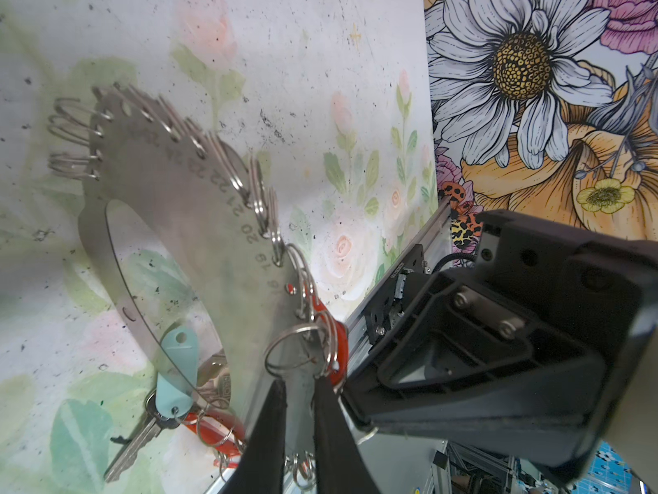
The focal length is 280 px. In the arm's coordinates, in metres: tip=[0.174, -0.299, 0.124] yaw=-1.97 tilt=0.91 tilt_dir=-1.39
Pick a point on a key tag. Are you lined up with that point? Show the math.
Key tag: at (178, 343)
Where the gripper would land if it went straight down: (162, 324)
Gap right in the image ≈ 0.006 m
Gap up in the image ≈ -0.011 m
Image right, in the arm's axes = (cos(yaw), sin(yaw)) = (cos(-1.97), sin(-1.97)) = (-0.389, -0.921)
Image up, in the arm's axes = (-sin(yaw), cos(yaw)) = (0.921, -0.389)
Move = gap right × image right + gap up × image up = 0.006 × (-0.389, -0.921) + (-0.011) × (0.921, -0.389) = (-0.012, -0.001) m
New position = tip + move = (0.174, -0.299) + (-0.012, -0.001) = (0.162, -0.300) m
Distance to move = √((-0.012)² + (-0.001)²) = 0.012 m
Lined up (within 0.02 m)? 0.012 < 0.02, so yes
